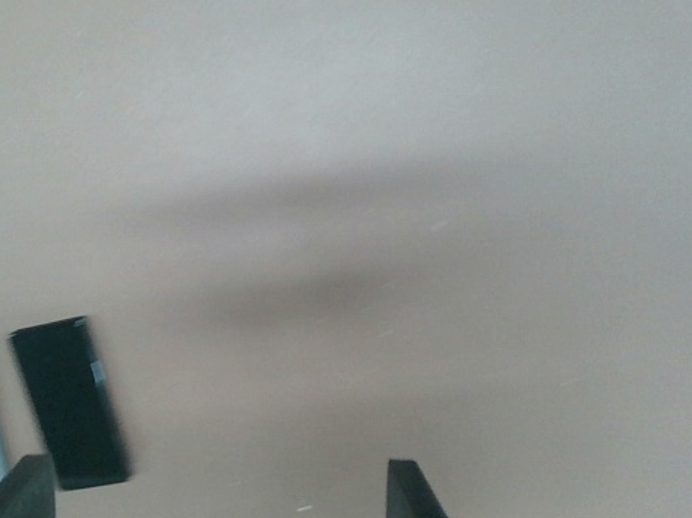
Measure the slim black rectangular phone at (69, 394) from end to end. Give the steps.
Real size ~ 16.0 cm
Edges: (46, 324), (100, 485)
Apparent size = sqrt((100 - 46)**2 + (485 - 324)**2) = 170 px
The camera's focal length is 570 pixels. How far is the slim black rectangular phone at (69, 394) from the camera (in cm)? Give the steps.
Depth = focal length * real size / apparent size = 570 * 16.0 / 170 = 53.6 cm
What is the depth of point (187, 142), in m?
0.455
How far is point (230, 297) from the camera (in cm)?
48.2
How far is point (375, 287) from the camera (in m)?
0.473
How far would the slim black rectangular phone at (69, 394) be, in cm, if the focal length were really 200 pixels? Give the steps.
Depth = focal length * real size / apparent size = 200 * 16.0 / 170 = 18.8 cm
